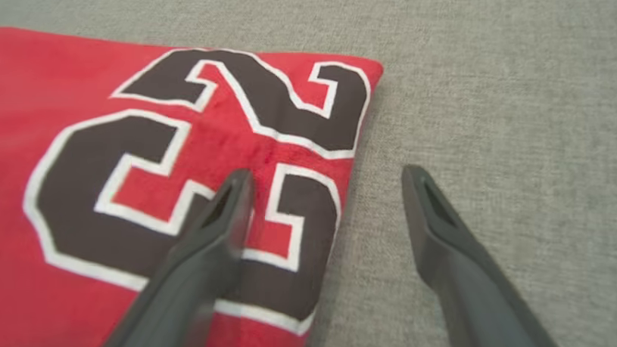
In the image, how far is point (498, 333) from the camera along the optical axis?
6.4 cm

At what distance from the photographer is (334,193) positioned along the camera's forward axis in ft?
0.358

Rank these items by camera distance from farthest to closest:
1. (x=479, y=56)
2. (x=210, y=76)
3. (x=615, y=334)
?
(x=479, y=56), (x=210, y=76), (x=615, y=334)

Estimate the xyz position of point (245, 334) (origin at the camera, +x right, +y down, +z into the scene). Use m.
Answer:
(-0.013, 0.035, 0.084)

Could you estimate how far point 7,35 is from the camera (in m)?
0.142

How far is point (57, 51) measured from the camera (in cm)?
13.4

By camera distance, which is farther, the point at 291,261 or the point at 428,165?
the point at 428,165

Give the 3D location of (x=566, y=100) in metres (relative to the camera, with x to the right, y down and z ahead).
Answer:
(0.089, -0.025, 0.125)

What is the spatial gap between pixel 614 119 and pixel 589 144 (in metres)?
0.014

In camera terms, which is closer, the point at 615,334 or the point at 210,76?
the point at 615,334

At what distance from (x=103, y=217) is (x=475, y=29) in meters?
0.153

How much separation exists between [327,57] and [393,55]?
1.42 inches

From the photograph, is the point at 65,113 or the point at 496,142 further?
the point at 496,142

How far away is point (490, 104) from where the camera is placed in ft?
0.429

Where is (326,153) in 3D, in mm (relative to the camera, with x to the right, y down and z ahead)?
(6, -6, 111)

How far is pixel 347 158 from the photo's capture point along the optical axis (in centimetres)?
11.6

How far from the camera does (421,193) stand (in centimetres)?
9.5

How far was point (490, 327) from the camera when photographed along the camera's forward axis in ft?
0.214

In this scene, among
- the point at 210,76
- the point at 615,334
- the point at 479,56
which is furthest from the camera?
the point at 479,56

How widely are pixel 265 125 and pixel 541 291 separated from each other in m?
0.087

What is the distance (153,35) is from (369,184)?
0.524 feet

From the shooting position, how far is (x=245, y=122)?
109 millimetres

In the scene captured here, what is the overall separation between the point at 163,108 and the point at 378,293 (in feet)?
0.264
